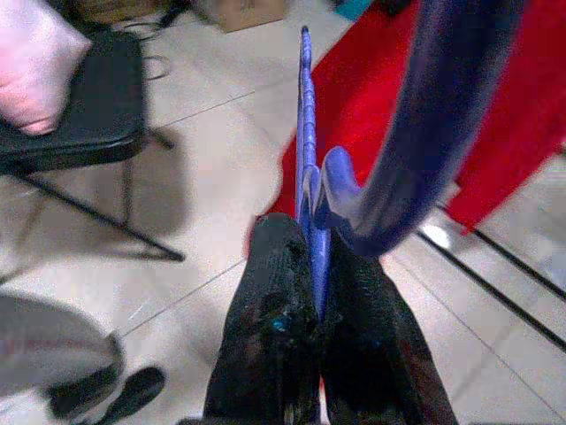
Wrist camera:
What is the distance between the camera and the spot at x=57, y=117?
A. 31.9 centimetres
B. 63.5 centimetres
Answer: B
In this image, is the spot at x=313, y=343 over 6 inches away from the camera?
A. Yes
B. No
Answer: B
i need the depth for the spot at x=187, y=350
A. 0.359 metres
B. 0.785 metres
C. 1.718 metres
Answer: B
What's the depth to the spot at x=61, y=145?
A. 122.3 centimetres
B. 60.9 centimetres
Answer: B
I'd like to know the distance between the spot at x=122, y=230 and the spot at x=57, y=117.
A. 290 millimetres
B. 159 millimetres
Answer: A
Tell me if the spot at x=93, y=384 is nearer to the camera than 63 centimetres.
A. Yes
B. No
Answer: A
